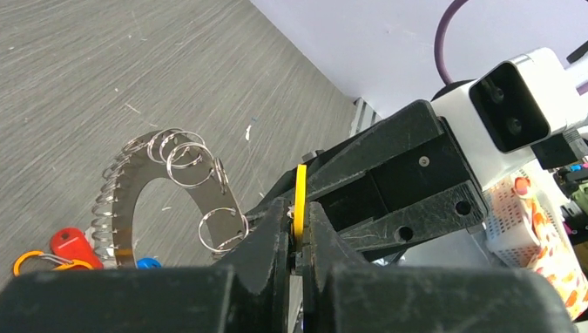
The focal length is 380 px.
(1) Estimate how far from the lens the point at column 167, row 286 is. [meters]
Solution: The range from the camera to the point at column 167, row 286 is 0.033 m.
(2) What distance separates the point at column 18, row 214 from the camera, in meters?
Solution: From the viewpoint of this photo, the point at column 18, row 214 is 0.277 m away.
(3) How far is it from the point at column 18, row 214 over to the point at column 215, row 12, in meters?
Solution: The point at column 18, row 214 and the point at column 215, row 12 are 0.415 m apart.
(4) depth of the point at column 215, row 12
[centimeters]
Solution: The z-distance from the camera to the point at column 215, row 12 is 57.9 cm.
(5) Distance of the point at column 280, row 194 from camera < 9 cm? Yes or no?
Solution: No
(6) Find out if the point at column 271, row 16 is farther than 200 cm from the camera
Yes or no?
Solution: No
